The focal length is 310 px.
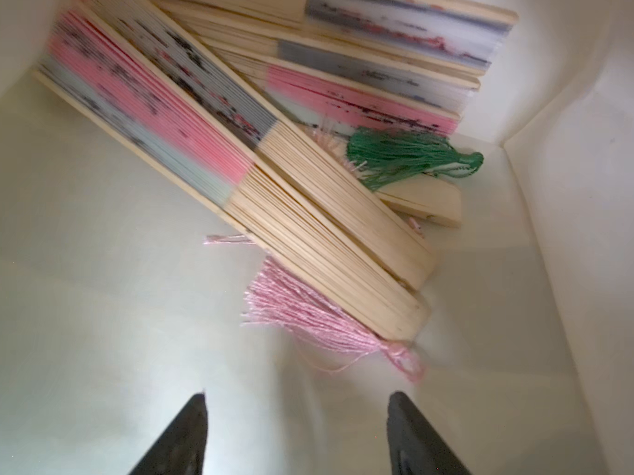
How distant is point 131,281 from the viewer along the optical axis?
5.84 inches

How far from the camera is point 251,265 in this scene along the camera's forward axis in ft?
0.535

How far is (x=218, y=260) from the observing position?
0.159m

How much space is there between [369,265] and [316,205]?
41mm

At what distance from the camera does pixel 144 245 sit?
15.3cm

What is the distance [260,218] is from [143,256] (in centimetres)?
6.3

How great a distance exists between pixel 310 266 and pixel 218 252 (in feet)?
0.160

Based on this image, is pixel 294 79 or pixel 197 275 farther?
pixel 294 79

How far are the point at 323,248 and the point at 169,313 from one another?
0.084m

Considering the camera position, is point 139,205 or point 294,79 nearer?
point 139,205

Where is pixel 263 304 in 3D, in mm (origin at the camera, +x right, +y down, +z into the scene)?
(-28, 32, 160)

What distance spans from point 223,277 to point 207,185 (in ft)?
0.148

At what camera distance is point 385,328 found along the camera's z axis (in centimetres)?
17.4

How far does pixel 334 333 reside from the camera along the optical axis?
0.168 meters

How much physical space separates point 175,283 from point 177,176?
0.050 m

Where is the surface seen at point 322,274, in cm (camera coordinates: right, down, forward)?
(0.2, 1.8, 16.3)

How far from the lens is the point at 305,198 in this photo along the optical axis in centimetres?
16.2

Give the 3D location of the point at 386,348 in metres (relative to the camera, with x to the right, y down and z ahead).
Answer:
(0.038, 0.057, 0.177)

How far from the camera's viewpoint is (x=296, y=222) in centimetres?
16.1

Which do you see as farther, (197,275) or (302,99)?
(302,99)

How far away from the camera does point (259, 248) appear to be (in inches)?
6.49
